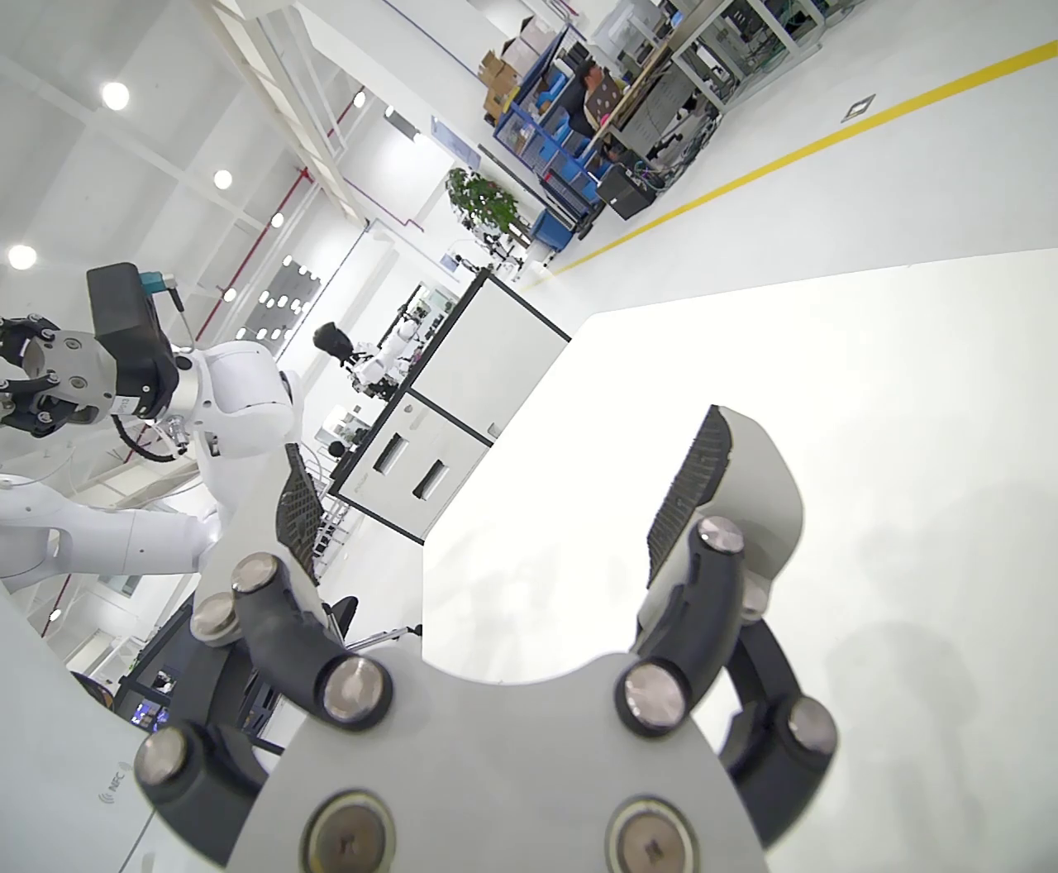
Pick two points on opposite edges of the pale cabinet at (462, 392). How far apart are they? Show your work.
Actual span ≈ 71.2 cm
Opposite edges: (372, 517), (527, 303)
Span in the image = sqrt((527 - 372)^2 + (517 - 303)^2) = 264 px
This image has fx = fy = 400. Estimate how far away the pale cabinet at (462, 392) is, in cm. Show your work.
Distance = focal length * actual span / span in the image = 400 * 71.2 / 264 = 107.9 cm
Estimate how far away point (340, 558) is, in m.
5.195
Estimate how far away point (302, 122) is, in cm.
383.0
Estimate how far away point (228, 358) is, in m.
0.408
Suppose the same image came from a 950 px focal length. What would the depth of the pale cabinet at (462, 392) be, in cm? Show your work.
Distance = focal length * actual span / span in the image = 950 * 71.2 / 264 = 256.2 cm
